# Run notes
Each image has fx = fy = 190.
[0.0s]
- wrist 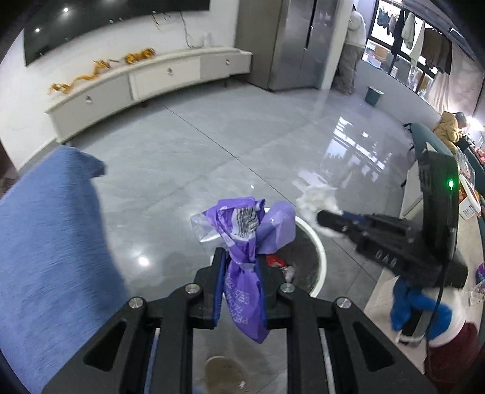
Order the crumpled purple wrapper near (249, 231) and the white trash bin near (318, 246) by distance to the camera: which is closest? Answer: crumpled purple wrapper
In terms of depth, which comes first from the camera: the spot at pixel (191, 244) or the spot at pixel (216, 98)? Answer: spot at pixel (191, 244)
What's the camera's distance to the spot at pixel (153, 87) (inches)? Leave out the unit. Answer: 42.4
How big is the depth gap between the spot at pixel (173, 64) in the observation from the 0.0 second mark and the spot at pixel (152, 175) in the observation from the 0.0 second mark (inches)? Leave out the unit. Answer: 8.5
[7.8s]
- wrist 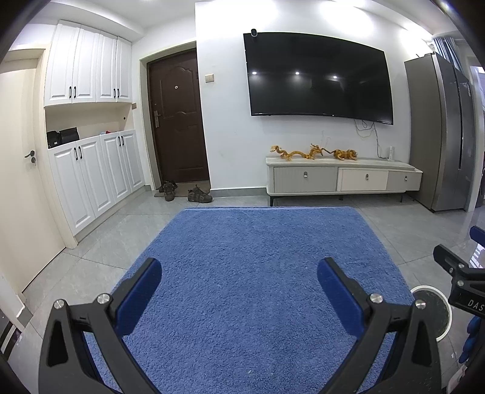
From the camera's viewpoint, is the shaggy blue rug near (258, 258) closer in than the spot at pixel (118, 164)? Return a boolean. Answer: true
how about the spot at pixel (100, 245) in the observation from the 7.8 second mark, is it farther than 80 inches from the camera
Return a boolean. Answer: false
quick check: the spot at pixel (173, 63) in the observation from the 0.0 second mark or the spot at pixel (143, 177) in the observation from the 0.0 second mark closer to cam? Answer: spot at pixel (143, 177) in the observation from the 0.0 second mark
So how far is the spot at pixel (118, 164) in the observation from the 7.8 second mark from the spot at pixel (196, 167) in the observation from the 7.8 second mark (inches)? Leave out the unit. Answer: 42.6
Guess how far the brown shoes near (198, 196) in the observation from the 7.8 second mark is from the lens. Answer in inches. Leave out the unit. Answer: 74.8
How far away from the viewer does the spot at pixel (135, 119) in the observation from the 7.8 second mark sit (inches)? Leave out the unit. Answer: 83.7
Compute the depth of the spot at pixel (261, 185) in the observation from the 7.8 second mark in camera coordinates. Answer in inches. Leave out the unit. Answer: 75.4
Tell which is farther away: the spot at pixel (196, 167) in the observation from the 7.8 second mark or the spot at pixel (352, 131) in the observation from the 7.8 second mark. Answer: spot at pixel (196, 167) in the observation from the 7.8 second mark
